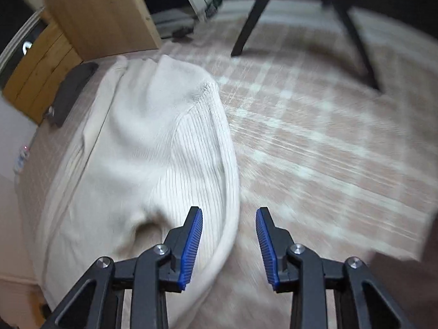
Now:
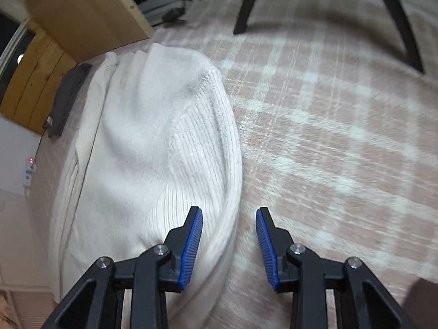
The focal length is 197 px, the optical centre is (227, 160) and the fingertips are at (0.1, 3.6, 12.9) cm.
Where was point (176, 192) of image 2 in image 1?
[175, 173]
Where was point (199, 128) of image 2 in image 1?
[197, 126]
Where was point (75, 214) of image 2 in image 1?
[73, 196]
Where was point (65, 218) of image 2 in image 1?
[61, 200]
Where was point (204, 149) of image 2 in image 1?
[200, 141]
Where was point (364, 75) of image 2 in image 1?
[329, 94]
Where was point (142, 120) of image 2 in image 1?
[149, 117]
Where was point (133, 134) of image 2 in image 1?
[139, 128]
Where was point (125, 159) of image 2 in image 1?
[130, 148]
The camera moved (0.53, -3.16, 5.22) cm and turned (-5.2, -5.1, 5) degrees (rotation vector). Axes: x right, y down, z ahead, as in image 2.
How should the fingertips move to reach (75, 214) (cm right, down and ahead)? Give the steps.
Match in image 1: (73, 196)
Lens distortion: too large to triangulate
Depth by eye: about 21.5 cm
Right of the camera: about -22.3 cm
Down from the camera: about 8.0 cm
Offset = (right, down, depth) - fingertips = (-22.3, 8.0, 21.5) - (0.1, 3.6, 12.9) = (-22.4, 4.4, 8.6) cm
Is that point where the fingertips would close? no
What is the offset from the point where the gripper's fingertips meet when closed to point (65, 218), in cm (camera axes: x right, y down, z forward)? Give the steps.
Match in image 1: (61, 200)
Lens distortion: too large to triangulate
Depth by eye: about 21.1 cm
Right of the camera: about -24.5 cm
Down from the camera: about 8.8 cm
Offset = (right, down, depth) - fingertips = (-24.5, 8.8, 21.1) - (0.1, 3.6, 12.9) = (-24.6, 5.2, 8.2) cm
Is that point where the fingertips would close? no
